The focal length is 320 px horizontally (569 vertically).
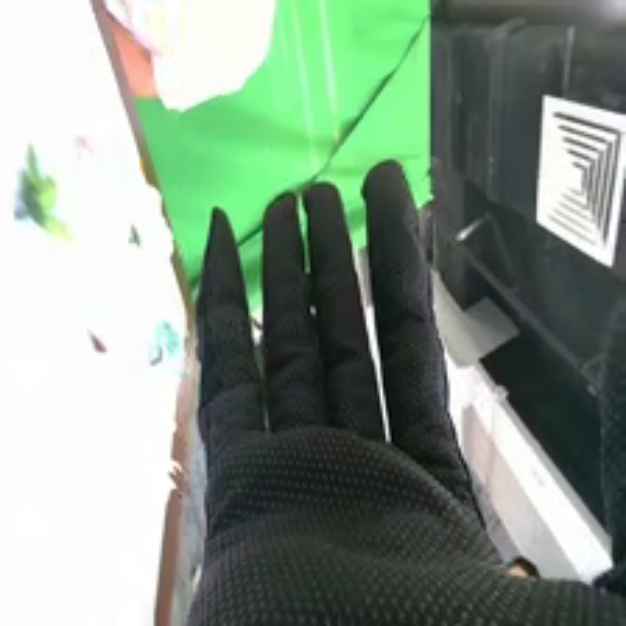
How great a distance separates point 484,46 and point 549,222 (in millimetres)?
815

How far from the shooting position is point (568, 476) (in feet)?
7.982

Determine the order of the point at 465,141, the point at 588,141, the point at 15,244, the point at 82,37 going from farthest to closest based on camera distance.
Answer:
the point at 465,141 → the point at 588,141 → the point at 82,37 → the point at 15,244

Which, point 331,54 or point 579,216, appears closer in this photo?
point 331,54

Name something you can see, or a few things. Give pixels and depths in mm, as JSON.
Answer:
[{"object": "patterned sign", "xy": [579, 174], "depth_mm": 1773}]

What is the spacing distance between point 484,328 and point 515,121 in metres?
1.468

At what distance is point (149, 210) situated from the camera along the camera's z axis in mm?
353

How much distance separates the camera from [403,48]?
1288mm

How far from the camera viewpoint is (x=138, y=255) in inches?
13.76

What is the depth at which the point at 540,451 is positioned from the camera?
2535 millimetres

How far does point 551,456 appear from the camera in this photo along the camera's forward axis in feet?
8.328

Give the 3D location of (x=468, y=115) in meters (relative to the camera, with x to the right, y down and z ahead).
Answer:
(1.179, -0.850, 2.435)

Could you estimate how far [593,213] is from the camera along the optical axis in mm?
1749

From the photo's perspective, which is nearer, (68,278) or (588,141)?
(68,278)

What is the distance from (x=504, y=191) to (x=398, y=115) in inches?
53.57

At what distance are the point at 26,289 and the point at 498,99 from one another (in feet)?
8.480

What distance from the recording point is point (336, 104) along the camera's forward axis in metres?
1.221

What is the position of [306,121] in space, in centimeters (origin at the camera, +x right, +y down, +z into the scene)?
(-3.8, -40.1, 118.9)
